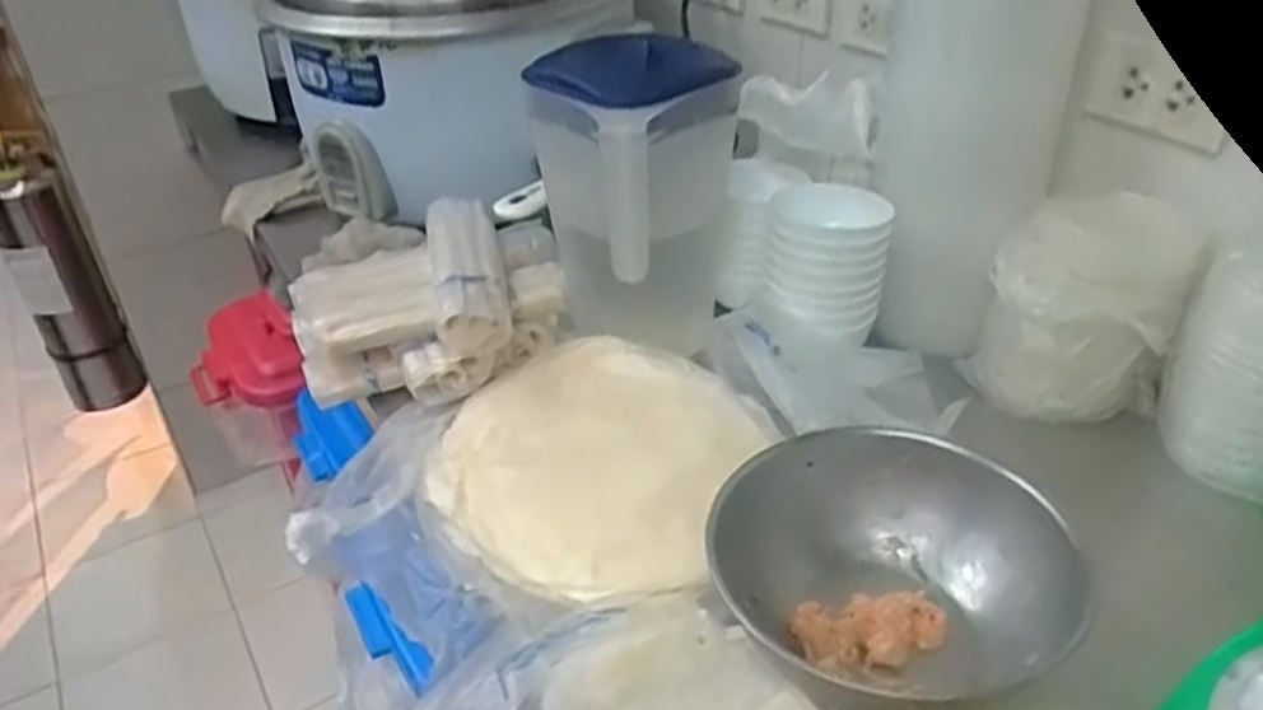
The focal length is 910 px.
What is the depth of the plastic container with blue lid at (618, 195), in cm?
80.5
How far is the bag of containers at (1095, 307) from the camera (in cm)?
75.0
